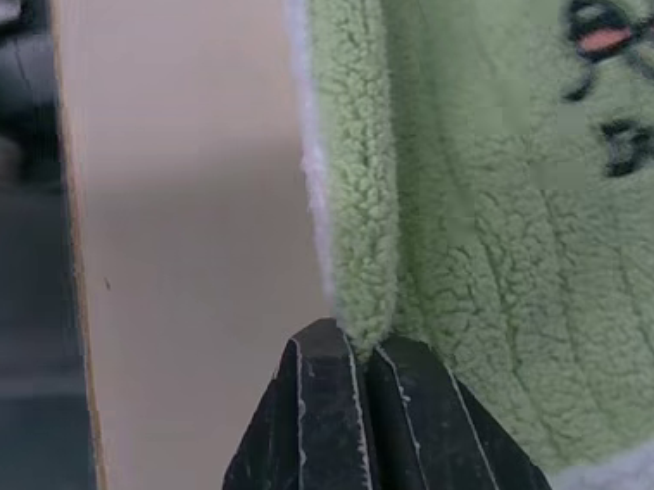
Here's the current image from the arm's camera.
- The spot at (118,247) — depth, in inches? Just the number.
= 5.5
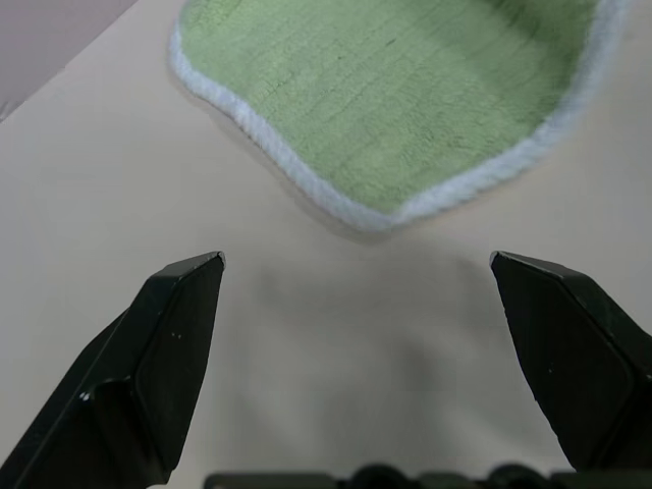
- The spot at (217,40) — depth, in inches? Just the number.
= 8.7
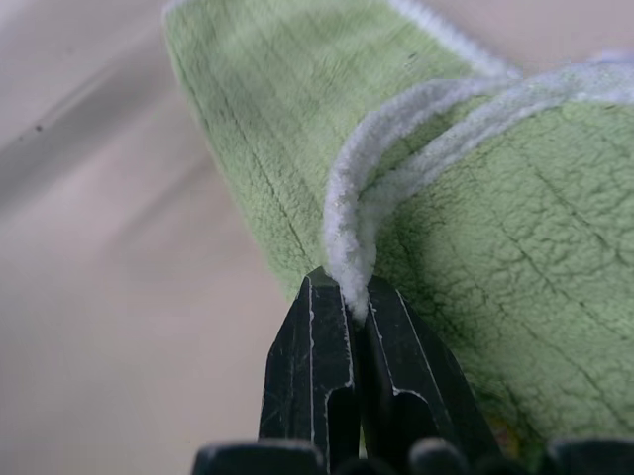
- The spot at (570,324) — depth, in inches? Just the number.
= 3.1
